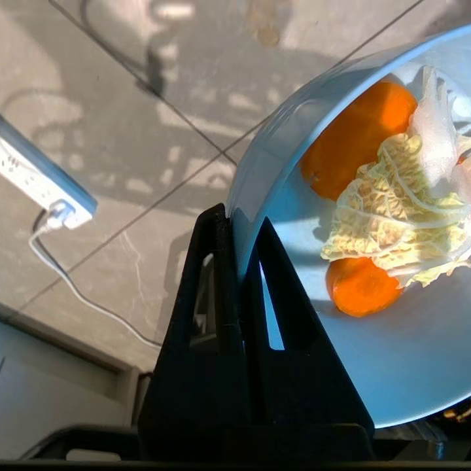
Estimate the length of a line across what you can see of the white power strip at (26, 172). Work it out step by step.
Real size ≈ 6.1 cm
Endpoints: (16, 186), (42, 153)
Size in pixels = √((42 − 16)² + (186 − 153)²) = 42 px
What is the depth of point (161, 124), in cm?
56.7
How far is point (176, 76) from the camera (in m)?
0.521
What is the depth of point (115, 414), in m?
1.000
